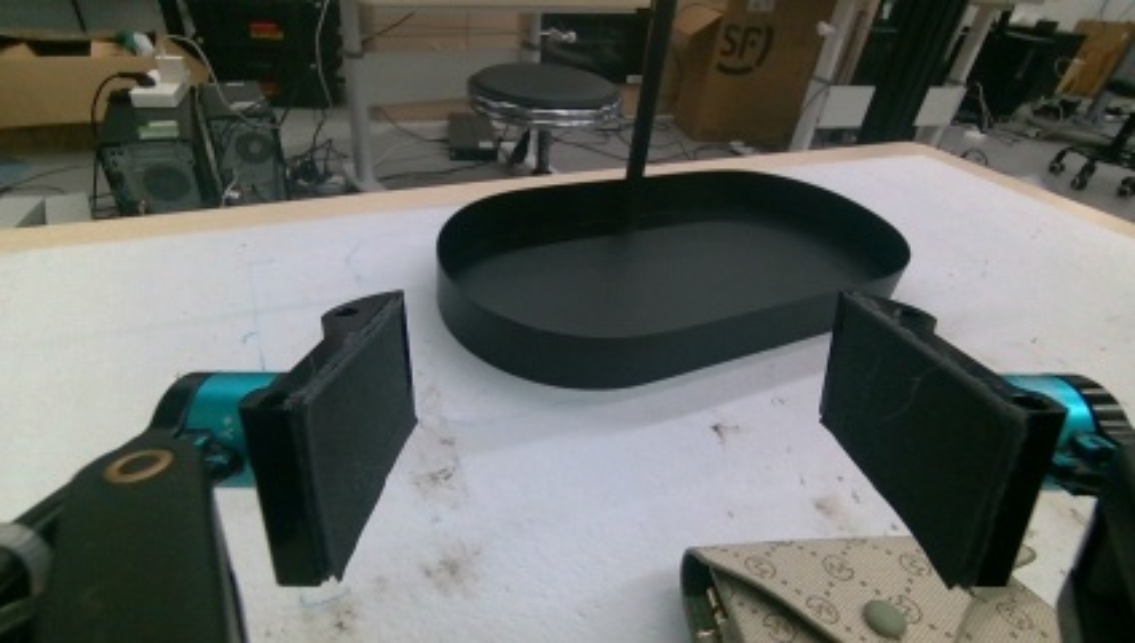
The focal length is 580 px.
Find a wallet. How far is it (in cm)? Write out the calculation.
Pixel: (857, 588)
Endpoints: (683, 589), (1029, 589)
Size in the image = 1029 − 683 = 346 px
Real size ≈ 10.7 cm
Distance from the camera = focal length × real size ÷ size in the image = 580 × 10.7 ÷ 346 = 17.9 cm
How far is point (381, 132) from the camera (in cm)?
226.9
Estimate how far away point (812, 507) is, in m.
0.225
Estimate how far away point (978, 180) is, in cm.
60.4
